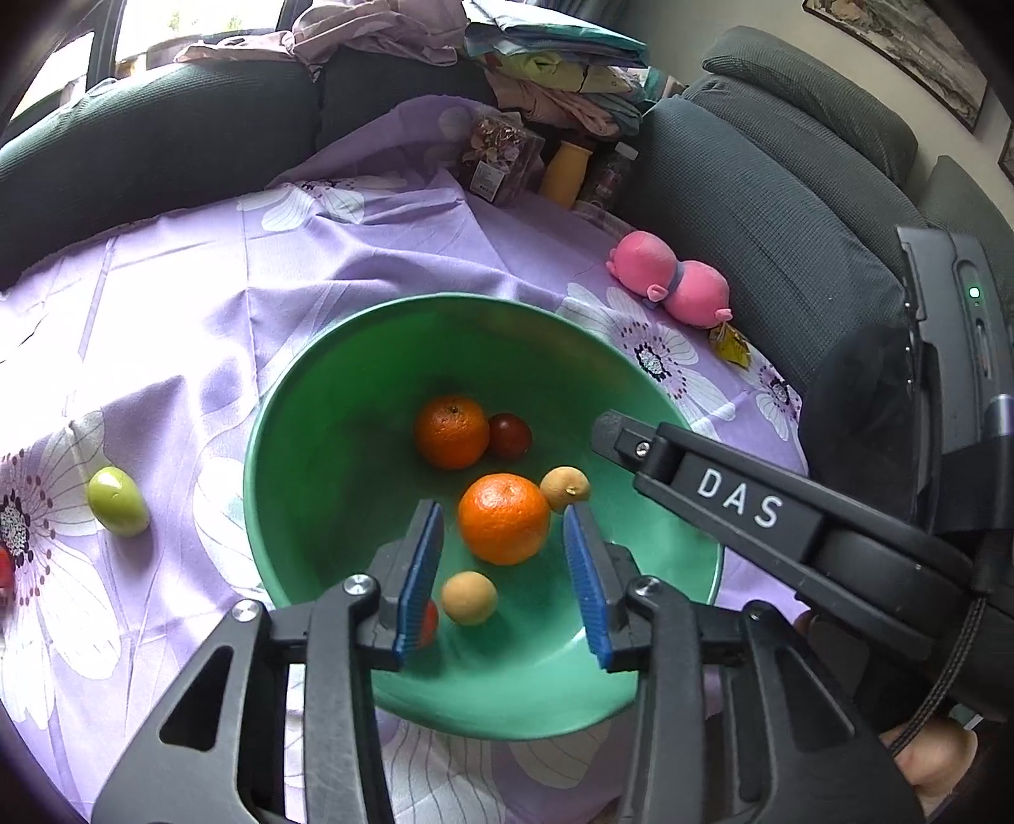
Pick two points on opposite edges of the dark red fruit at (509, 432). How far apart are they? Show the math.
Physical size ≈ 2.8 cm
Edges: (509, 461), (510, 413)
Apparent size = √((510 - 509)² + (461 - 413)²) = 48 px
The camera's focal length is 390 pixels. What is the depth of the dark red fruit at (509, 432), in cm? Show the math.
Distance from the camera = focal length · physical size / apparent size = 390 · 2.8 / 48 = 22.8 cm
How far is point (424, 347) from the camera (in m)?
0.207
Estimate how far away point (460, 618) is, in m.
0.153
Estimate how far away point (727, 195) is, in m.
0.508
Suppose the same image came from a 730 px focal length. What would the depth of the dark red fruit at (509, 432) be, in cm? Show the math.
Distance from the camera = focal length · physical size / apparent size = 730 · 2.8 / 48 = 42.6 cm
